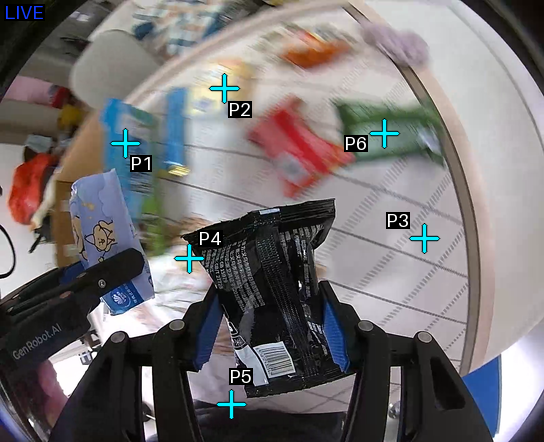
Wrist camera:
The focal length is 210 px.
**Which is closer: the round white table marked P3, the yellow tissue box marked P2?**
the round white table

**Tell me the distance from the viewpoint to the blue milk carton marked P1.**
238 mm

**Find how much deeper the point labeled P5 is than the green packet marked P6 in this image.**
116 mm

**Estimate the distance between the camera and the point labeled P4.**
324 mm

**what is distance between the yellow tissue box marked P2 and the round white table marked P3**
381 mm

